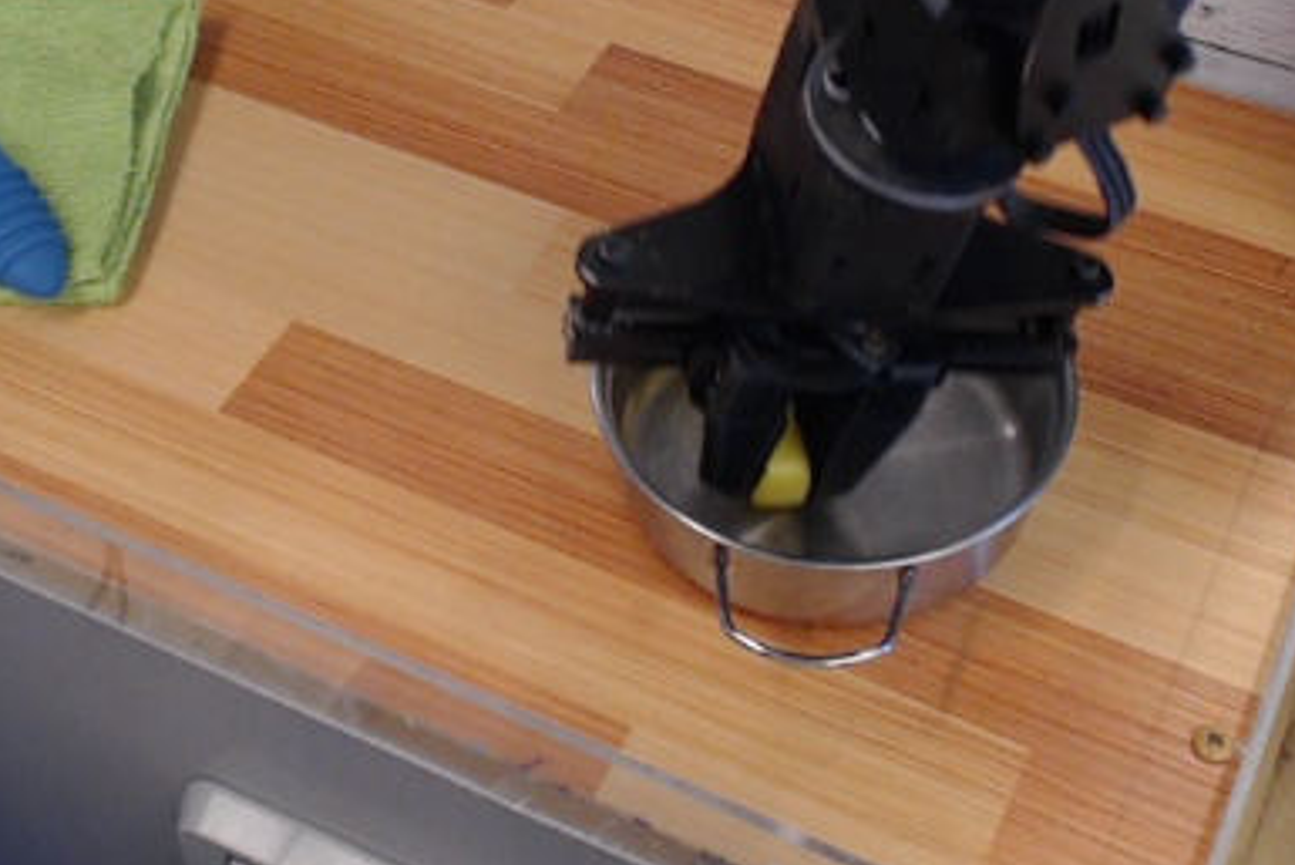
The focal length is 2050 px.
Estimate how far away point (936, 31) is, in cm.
31.8
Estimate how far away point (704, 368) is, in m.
0.397
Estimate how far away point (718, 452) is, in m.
0.404
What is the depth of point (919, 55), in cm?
32.4
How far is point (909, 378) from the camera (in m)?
0.389
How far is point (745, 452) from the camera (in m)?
0.406
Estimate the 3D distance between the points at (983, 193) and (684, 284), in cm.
6.1
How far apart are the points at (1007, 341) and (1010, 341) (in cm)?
0.1
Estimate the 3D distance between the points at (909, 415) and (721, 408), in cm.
3.8
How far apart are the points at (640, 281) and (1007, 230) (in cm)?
7.5
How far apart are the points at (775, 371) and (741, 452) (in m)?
0.029
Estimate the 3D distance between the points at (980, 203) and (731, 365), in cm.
6.5
